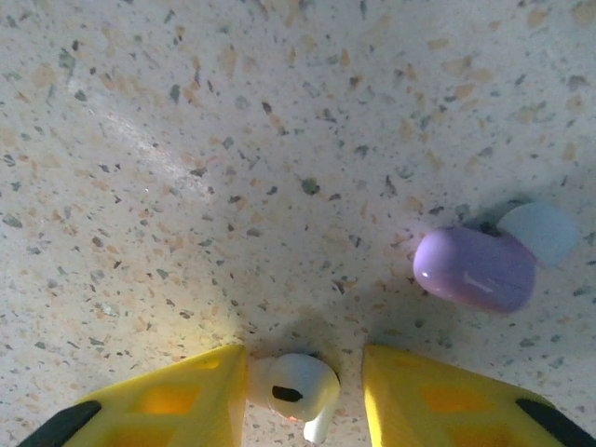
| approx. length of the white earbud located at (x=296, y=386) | 2.4 cm |
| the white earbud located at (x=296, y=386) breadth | 1.6 cm |
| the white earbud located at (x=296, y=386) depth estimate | 8.5 cm |
